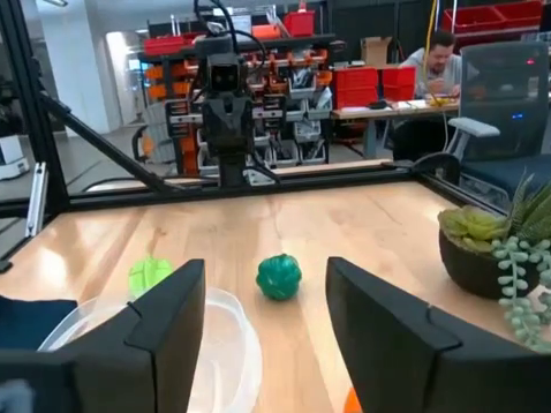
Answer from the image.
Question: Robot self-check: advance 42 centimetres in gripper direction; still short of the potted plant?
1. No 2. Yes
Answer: 1. No

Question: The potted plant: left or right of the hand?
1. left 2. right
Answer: 2. right

